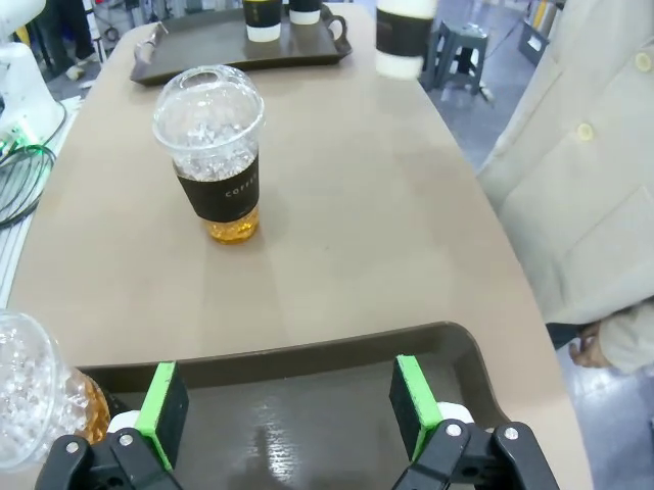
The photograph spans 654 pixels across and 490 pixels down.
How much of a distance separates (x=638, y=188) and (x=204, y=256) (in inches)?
17.59

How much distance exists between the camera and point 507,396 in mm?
300

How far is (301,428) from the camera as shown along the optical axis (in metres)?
0.280

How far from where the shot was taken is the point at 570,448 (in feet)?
0.883

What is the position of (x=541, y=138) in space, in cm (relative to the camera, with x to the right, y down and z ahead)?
(26.1, -14.3, 38.7)

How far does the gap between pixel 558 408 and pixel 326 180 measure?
1.176ft

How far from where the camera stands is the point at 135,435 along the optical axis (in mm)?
77

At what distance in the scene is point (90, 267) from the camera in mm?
352

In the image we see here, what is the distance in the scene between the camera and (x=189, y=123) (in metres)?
0.241

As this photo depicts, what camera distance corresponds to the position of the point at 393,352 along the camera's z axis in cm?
31.1

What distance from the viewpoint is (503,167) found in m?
0.470

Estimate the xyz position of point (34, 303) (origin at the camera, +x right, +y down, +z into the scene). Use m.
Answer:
(-0.330, 0.055, 0.321)

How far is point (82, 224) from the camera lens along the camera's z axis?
38.4 centimetres

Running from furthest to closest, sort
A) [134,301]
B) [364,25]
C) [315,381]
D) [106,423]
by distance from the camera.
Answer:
1. [364,25]
2. [134,301]
3. [315,381]
4. [106,423]

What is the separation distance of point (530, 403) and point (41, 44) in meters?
3.469

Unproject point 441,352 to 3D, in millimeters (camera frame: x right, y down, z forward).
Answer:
(103, 88, 317)

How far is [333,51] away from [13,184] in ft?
2.442

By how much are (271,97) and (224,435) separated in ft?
1.519

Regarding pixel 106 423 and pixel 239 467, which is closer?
pixel 106 423

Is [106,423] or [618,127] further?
[618,127]

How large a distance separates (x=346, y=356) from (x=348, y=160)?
252 mm

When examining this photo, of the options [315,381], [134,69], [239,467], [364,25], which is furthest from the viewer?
[364,25]

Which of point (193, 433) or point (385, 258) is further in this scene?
point (385, 258)
